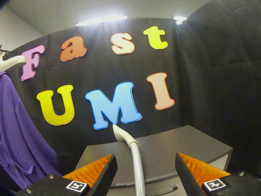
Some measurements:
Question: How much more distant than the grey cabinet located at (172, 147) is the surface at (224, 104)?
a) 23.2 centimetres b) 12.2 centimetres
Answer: a

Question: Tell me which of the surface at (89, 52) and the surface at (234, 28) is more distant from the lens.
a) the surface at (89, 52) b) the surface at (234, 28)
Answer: a

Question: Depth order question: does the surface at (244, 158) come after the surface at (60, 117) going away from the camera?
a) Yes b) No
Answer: b

